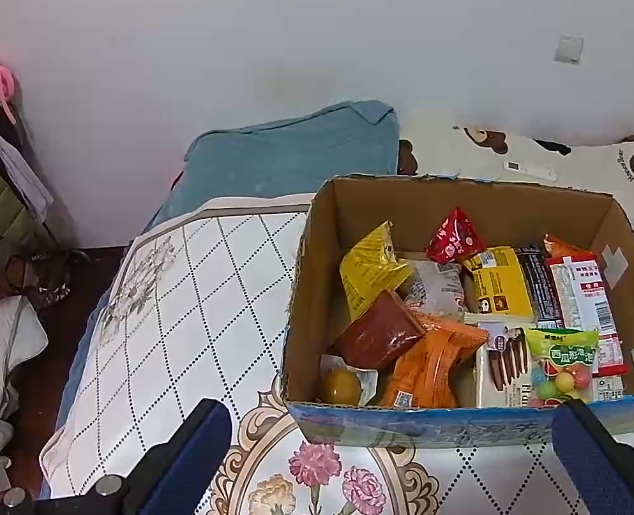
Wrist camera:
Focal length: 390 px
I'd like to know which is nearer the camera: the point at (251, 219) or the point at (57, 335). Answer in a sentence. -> The nearer one is the point at (251, 219).
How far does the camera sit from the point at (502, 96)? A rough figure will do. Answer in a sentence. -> I'd say 102 centimetres.
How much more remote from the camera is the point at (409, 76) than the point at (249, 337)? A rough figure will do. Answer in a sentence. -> I'd say 66 centimetres.
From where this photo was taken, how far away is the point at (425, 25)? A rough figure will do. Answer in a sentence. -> That's 94 centimetres.
